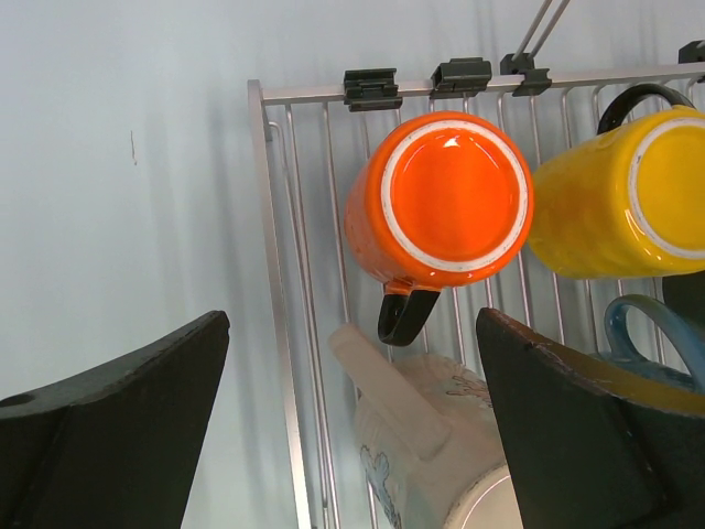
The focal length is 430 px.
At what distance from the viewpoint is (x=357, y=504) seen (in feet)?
1.020

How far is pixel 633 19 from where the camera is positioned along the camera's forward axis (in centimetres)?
34.6

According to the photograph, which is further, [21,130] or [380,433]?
[21,130]

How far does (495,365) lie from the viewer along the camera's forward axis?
0.429 ft

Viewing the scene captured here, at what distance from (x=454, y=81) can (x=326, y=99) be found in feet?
0.244

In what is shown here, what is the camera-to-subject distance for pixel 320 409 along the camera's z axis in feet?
1.017

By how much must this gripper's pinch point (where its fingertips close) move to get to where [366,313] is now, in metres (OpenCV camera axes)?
(0.009, 0.016, 0.167)

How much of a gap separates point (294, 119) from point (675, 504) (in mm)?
306

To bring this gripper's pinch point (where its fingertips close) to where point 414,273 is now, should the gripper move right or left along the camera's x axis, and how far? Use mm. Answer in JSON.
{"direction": "right", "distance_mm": 29}

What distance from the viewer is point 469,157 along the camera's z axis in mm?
200

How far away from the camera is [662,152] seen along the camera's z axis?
0.686 feet

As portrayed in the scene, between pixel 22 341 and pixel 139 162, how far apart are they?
146mm

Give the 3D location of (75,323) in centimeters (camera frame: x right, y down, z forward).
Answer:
(-19.5, 3.8, 29.6)

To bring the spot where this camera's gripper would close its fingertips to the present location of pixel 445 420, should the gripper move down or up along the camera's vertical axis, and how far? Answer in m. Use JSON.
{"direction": "down", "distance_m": 0.043}

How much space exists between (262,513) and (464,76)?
12.48 inches

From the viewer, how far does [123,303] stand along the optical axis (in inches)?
11.79

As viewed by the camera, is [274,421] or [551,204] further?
[274,421]

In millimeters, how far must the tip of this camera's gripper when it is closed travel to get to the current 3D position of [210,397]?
51

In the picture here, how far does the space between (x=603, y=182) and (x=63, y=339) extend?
1.143ft

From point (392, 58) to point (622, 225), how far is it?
0.682ft

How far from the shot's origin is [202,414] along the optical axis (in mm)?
125

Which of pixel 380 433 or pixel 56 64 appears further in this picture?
pixel 56 64

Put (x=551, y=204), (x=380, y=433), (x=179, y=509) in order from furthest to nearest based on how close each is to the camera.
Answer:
1. (x=551, y=204)
2. (x=380, y=433)
3. (x=179, y=509)

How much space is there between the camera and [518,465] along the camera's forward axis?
0.370ft

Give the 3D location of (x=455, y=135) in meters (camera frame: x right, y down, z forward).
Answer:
(0.046, -0.061, 0.198)

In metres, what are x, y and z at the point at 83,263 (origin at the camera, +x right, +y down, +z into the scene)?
(-0.191, -0.003, 0.298)

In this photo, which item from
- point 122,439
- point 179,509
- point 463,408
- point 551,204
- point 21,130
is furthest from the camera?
point 21,130
